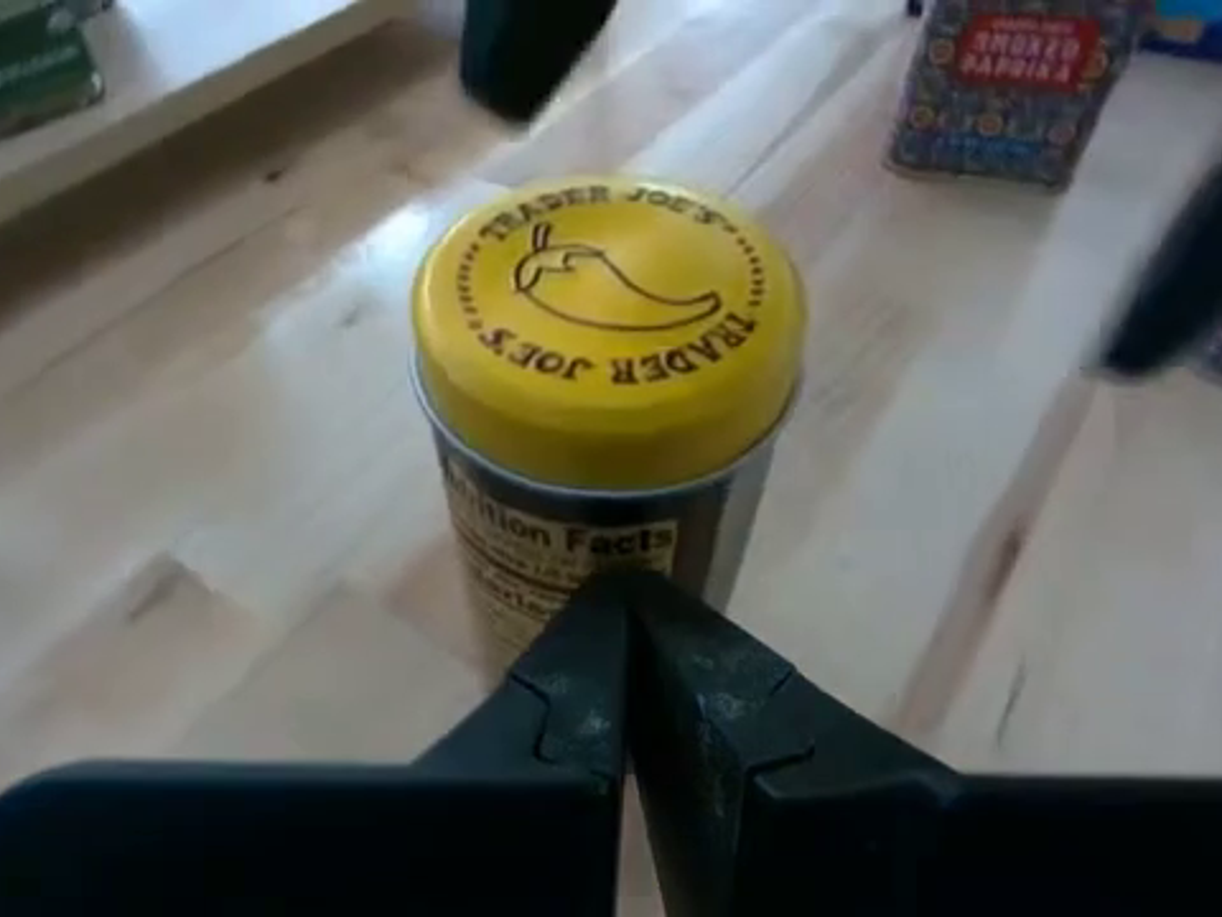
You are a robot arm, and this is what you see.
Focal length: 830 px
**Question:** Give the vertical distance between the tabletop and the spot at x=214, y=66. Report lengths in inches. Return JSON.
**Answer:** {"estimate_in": 1.8}

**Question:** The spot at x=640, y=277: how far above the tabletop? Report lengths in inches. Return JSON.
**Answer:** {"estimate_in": 4.3}

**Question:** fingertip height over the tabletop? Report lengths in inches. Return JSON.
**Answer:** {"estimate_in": 3.0}

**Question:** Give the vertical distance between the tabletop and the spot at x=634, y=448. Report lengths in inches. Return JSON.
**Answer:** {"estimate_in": 4.1}

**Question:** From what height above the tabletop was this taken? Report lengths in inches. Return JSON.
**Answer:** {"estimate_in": 6.8}

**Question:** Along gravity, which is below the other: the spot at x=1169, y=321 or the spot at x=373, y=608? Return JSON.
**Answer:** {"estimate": "spot at x=373, y=608"}

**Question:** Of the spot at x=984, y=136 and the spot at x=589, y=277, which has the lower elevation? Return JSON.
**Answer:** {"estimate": "spot at x=984, y=136"}

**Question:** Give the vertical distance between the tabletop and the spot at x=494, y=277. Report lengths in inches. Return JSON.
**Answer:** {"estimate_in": 4.3}

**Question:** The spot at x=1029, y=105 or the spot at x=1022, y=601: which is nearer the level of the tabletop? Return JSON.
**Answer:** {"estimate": "spot at x=1022, y=601"}

